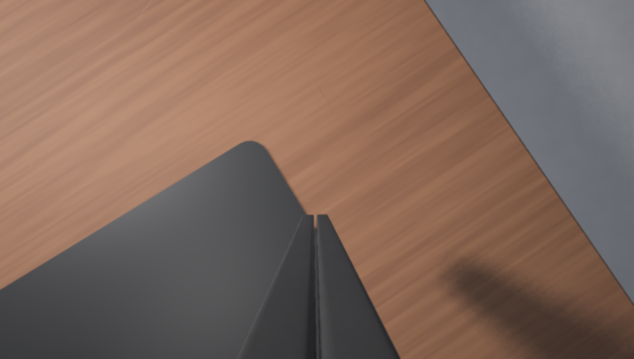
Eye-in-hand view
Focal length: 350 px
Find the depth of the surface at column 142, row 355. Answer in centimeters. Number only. 17.5
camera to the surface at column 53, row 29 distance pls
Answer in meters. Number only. 0.184
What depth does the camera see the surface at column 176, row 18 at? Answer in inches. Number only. 7.3
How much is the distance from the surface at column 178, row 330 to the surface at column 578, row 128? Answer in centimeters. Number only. 124.1
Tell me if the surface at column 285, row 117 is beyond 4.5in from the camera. yes
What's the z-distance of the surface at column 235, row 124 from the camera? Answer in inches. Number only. 7.2
